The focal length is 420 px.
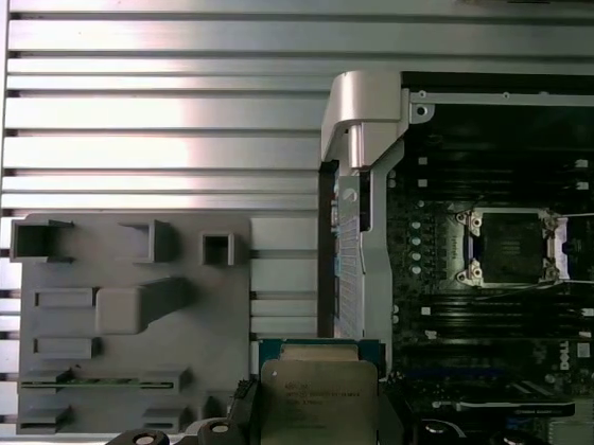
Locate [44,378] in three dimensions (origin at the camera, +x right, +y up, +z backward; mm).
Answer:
(-225, -139, -365)

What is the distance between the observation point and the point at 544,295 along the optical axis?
1.271ft

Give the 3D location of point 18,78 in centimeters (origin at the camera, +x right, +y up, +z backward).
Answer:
(-27.9, 14.4, -41.9)

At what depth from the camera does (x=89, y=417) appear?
38.7 centimetres

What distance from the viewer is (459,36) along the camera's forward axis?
427 mm

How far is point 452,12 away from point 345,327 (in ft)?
1.106

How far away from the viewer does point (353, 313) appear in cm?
27.3

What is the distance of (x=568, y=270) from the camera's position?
38.0 centimetres

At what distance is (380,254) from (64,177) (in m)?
0.330

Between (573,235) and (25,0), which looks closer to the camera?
(573,235)

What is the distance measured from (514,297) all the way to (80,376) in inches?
16.33

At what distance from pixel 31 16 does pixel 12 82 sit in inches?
2.80

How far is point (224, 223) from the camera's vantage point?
40.6 centimetres

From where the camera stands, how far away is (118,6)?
424mm

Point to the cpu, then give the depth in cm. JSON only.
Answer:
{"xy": [319, 412], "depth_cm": 15.1}

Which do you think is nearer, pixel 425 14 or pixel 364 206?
pixel 364 206

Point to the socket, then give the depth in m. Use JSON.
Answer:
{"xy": [507, 249], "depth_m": 0.390}

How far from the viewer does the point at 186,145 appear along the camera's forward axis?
0.415 m

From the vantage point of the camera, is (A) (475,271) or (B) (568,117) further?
(A) (475,271)
